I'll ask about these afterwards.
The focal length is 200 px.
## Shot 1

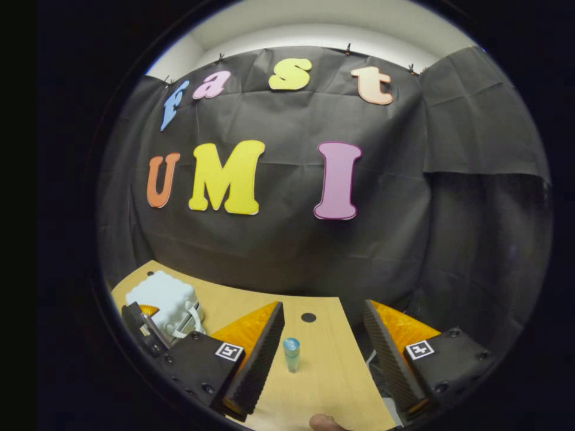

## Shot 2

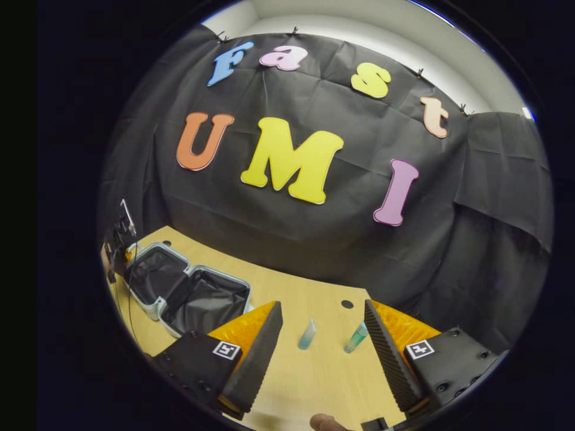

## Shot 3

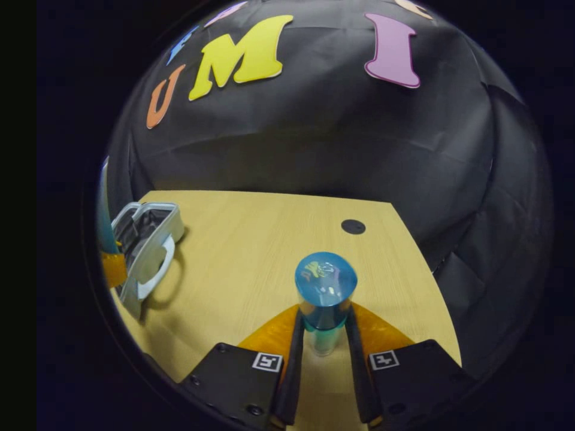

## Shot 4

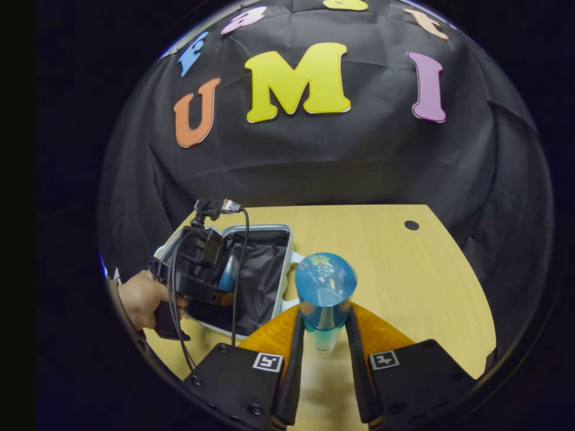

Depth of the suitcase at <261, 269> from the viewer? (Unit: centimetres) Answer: about 45 cm
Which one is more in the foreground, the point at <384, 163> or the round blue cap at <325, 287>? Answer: the round blue cap at <325, 287>
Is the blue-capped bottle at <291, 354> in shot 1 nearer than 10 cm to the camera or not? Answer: no
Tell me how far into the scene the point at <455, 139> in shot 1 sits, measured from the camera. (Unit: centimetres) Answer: about 50 cm
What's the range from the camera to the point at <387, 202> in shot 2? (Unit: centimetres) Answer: about 69 cm
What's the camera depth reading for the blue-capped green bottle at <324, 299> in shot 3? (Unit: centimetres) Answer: about 8 cm
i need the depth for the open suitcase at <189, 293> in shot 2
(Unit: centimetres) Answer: about 51 cm
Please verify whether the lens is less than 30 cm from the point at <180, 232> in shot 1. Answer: no
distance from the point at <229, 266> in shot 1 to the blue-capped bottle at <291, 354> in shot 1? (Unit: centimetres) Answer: about 53 cm
